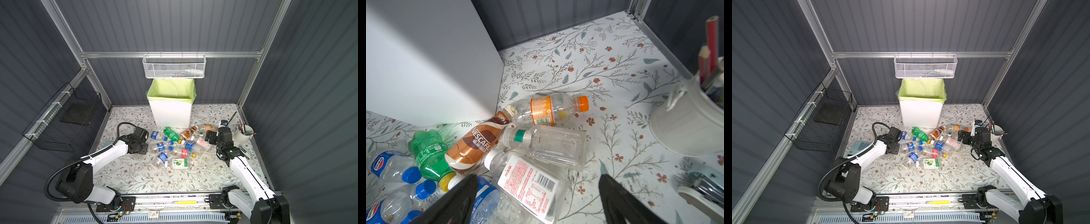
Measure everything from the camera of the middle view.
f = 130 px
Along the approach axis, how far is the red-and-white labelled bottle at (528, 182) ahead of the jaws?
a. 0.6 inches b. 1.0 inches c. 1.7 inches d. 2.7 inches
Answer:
d. 2.7 inches
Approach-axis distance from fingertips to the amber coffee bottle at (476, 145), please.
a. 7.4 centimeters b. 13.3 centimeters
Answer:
b. 13.3 centimeters
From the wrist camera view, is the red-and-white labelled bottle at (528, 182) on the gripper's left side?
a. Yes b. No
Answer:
a. Yes
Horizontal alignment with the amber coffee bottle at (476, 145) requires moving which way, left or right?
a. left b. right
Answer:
a. left
